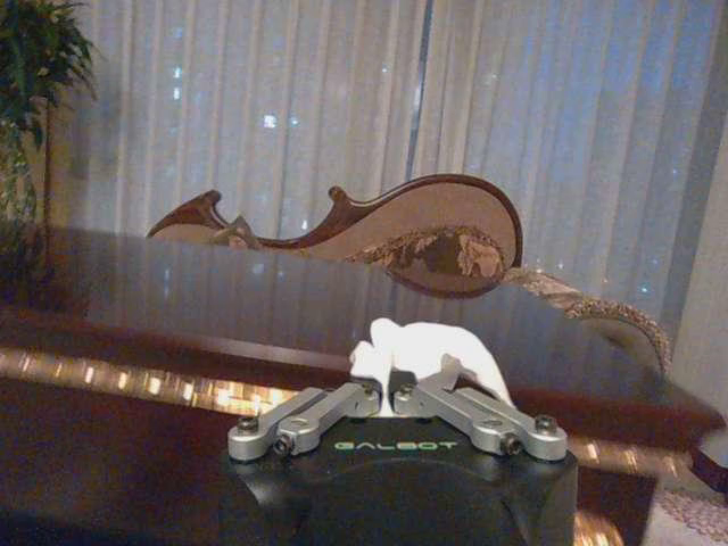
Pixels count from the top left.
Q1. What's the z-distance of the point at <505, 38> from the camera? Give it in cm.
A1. 242

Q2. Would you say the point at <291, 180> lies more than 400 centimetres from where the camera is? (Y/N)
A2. N

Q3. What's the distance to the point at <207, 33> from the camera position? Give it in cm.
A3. 251

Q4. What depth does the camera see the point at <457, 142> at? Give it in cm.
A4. 250

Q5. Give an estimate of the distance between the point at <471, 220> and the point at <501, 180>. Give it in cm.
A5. 77

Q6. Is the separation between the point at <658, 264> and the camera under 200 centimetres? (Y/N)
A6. N

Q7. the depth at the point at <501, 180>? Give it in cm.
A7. 250

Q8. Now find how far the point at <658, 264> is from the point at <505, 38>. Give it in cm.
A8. 151

